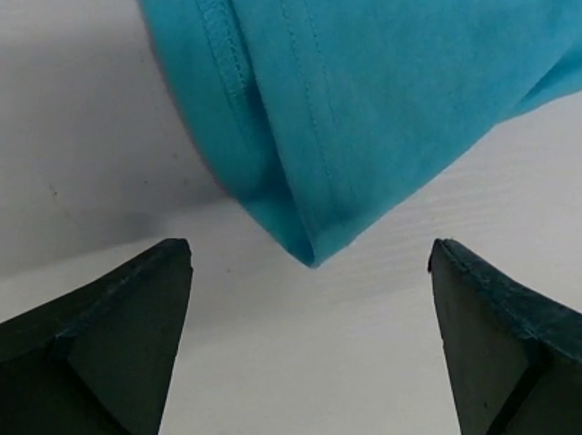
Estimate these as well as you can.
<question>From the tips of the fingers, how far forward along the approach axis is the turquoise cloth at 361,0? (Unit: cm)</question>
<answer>About 4.6 cm, forward only.</answer>
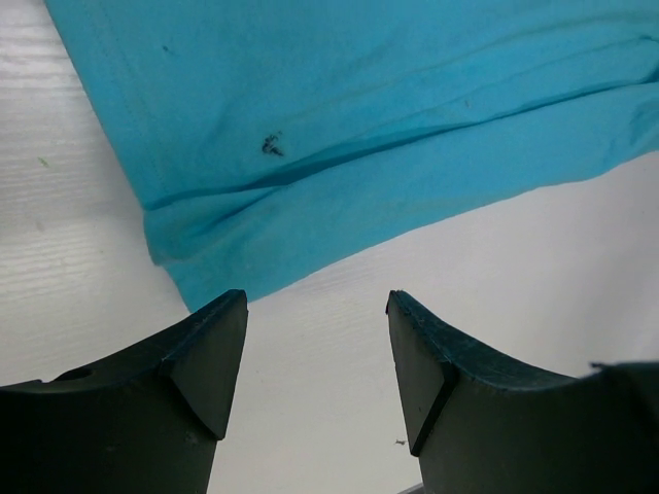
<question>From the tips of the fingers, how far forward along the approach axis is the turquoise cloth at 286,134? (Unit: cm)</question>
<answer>About 8.6 cm, forward only.</answer>
